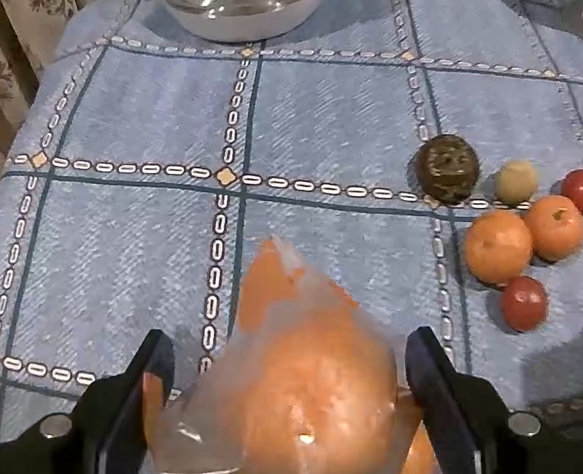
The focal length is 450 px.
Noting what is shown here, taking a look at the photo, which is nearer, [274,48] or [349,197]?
[349,197]

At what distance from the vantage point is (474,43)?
335 millimetres

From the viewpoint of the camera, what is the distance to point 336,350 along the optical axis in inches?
3.96

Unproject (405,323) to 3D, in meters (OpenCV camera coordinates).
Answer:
(0.061, 0.046, 0.233)

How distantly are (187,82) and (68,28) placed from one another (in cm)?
18.3

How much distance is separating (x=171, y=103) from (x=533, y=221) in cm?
24.9

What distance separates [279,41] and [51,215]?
0.740 feet

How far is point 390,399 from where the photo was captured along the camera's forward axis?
0.325 feet

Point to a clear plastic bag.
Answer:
(295, 439)

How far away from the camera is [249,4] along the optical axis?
12.35 inches

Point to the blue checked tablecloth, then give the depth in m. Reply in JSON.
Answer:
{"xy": [118, 249], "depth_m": 0.245}

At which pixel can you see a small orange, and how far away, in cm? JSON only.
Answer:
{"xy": [417, 461], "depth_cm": 17.4}

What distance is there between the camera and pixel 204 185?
0.266 m

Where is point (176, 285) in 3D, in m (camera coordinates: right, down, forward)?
(-0.062, 0.026, 0.238)

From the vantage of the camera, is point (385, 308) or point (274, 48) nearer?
point (385, 308)

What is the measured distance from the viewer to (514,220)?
0.223m

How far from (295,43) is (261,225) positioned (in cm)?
17.3

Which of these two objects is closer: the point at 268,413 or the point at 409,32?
the point at 268,413

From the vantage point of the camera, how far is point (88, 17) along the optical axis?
1.217 feet

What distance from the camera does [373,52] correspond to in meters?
0.331
